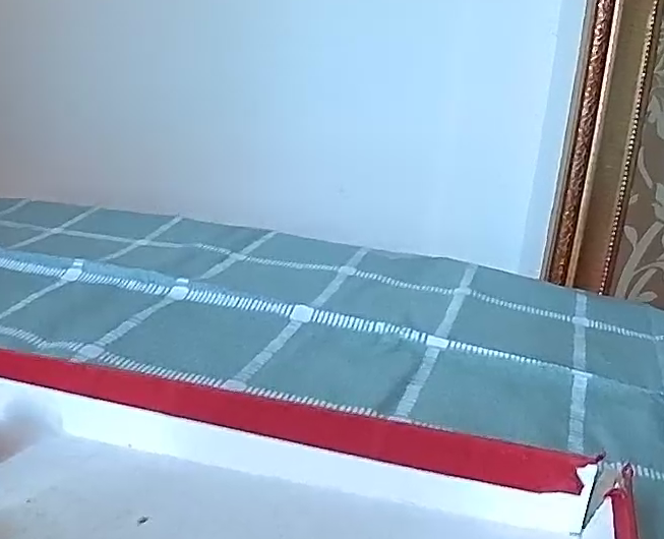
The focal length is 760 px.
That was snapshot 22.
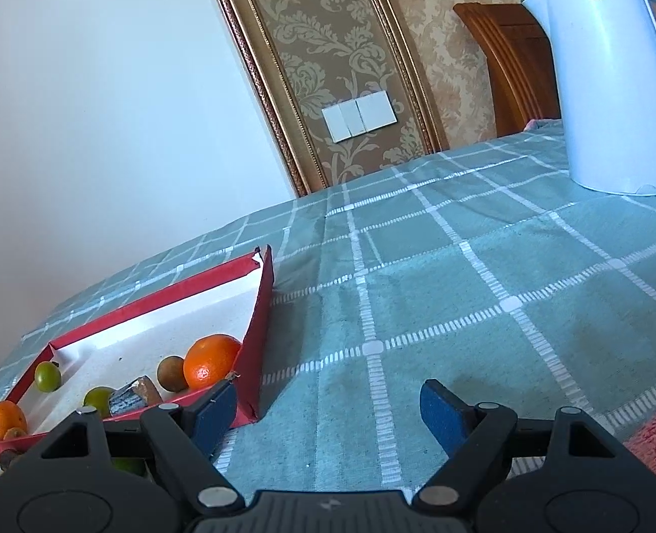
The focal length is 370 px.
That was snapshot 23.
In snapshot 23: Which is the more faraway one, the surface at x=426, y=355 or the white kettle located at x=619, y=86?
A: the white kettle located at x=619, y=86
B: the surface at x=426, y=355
A

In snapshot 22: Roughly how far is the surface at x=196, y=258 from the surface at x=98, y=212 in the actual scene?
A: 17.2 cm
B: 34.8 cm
A

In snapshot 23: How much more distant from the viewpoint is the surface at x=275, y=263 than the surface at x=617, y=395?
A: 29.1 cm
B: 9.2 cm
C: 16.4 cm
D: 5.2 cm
A

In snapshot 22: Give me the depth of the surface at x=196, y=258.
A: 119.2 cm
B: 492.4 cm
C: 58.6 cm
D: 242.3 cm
C

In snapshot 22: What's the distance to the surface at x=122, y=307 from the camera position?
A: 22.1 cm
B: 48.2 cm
B

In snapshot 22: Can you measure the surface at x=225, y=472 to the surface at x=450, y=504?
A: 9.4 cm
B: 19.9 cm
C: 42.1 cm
A

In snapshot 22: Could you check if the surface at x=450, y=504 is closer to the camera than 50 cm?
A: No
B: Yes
B

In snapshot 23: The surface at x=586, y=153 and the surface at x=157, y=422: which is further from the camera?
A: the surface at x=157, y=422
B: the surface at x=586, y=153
B

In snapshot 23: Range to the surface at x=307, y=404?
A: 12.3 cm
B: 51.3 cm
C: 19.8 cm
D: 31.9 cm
C

